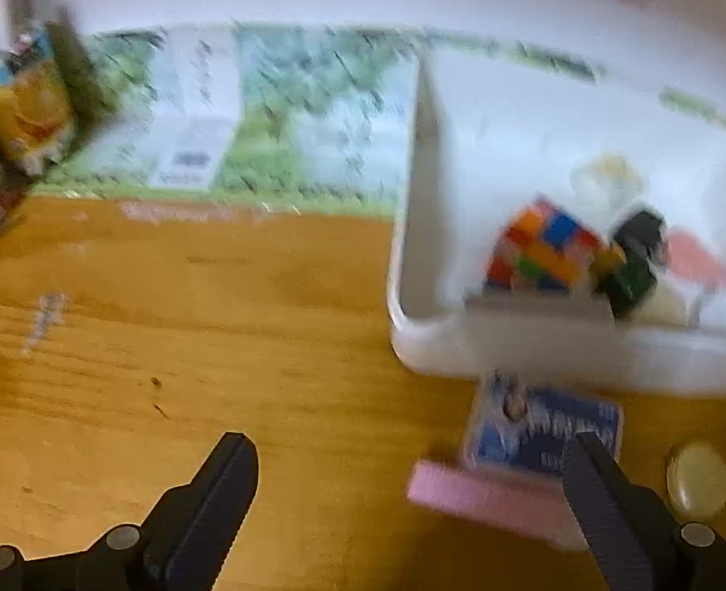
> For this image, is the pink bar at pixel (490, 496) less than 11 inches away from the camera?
Yes.
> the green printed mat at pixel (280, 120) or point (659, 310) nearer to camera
point (659, 310)
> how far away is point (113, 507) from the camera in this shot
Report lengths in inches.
8.9
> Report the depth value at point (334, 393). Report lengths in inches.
10.8
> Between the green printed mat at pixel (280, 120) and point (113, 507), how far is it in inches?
13.2
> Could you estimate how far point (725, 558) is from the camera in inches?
2.1
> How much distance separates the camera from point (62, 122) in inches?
13.8
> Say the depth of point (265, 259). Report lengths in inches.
12.7
